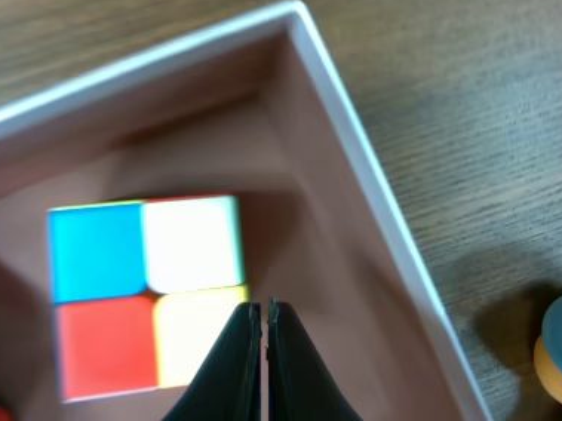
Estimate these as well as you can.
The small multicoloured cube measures 5 centimetres across.
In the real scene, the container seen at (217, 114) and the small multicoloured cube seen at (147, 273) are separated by 7 centimetres, point to point.
